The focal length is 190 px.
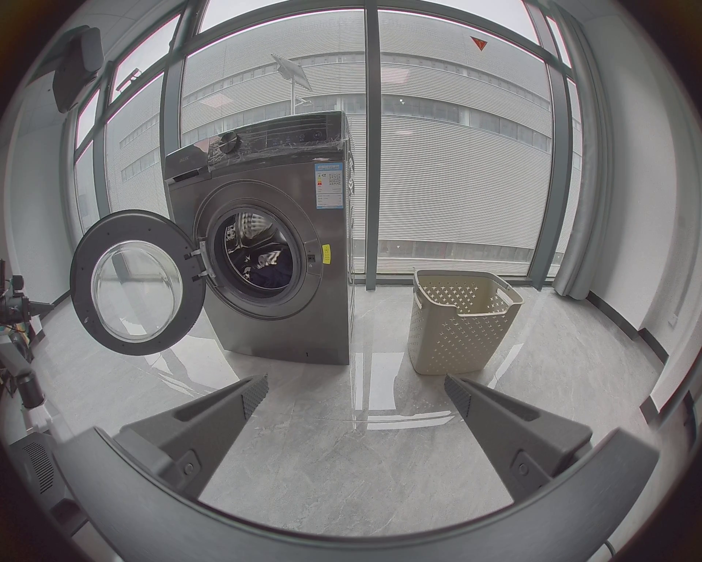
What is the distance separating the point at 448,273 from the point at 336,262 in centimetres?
48.7

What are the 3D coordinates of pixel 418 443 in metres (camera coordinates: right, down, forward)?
(0.202, 0.499, 0.444)

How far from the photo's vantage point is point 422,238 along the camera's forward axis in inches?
49.98

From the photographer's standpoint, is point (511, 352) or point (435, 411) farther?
point (511, 352)

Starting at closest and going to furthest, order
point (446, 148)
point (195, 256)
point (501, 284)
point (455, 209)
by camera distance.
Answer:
point (195, 256), point (501, 284), point (446, 148), point (455, 209)

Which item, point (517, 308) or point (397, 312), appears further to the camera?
point (397, 312)

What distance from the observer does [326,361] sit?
711 mm

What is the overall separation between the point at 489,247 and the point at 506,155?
0.70 meters

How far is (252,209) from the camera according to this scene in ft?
1.50

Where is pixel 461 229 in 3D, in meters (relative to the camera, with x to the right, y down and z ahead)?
(0.786, -0.358, 1.226)

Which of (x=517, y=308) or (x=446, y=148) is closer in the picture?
(x=517, y=308)

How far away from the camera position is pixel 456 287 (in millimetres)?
746

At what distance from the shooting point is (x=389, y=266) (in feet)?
4.51

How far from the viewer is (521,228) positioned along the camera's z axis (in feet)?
3.83

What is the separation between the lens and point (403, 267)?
137.9 centimetres

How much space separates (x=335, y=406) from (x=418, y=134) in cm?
144.5

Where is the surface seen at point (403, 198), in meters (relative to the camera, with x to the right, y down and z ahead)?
(0.333, -0.520, 1.141)

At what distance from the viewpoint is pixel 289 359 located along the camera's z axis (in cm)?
72.3

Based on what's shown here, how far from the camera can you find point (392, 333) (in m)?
0.90

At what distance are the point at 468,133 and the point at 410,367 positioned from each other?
1402 millimetres

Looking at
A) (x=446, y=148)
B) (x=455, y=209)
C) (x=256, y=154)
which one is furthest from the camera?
(x=455, y=209)

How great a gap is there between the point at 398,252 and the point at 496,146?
1034mm

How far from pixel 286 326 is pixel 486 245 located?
1.49 m
